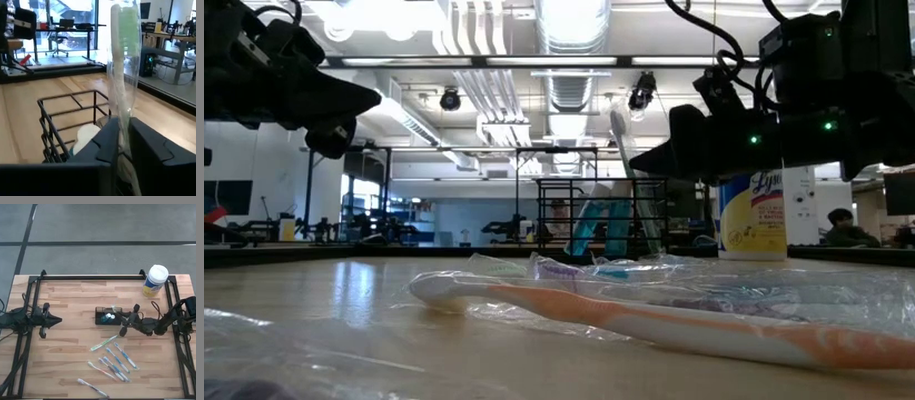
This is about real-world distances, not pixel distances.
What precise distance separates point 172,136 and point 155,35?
10.673 feet

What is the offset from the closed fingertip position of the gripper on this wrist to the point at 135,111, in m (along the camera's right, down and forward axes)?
(0.068, 0.013, 0.293)

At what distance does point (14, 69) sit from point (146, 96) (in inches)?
15.94

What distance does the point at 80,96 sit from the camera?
467mm

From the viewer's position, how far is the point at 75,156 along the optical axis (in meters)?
0.06

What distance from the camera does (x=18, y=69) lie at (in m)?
0.56

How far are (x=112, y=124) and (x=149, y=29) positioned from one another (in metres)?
3.93

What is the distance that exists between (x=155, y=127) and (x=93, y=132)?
239 mm

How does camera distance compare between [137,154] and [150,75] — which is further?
[150,75]

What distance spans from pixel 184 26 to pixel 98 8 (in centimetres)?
222.0

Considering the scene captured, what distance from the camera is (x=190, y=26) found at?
3.13 meters

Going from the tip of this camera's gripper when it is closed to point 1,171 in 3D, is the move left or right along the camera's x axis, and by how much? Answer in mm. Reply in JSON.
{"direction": "left", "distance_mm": 37}

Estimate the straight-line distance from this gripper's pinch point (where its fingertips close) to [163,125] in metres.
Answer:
0.28

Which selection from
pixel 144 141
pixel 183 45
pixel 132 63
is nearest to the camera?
pixel 144 141

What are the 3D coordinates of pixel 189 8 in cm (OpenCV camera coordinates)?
(195.8, -191.1, 361.9)

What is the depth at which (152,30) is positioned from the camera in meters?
3.51

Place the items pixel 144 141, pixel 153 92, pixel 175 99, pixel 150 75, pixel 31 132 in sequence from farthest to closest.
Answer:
1. pixel 150 75
2. pixel 153 92
3. pixel 175 99
4. pixel 31 132
5. pixel 144 141

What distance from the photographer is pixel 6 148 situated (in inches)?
11.08

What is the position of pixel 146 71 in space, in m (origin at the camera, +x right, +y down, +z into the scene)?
(0.923, -0.499, 3.298)

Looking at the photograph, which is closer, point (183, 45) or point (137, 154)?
point (137, 154)

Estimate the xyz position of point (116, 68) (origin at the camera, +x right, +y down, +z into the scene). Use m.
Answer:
(0.011, -0.016, 0.098)

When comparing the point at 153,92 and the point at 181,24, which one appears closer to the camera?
the point at 153,92

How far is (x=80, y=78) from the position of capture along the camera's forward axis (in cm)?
59.4

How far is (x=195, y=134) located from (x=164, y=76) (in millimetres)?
3177

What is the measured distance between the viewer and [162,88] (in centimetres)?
280.1

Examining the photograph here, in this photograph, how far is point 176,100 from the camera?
422mm

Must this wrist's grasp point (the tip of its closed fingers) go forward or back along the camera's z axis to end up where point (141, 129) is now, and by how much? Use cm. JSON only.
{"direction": "back", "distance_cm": 2.4}
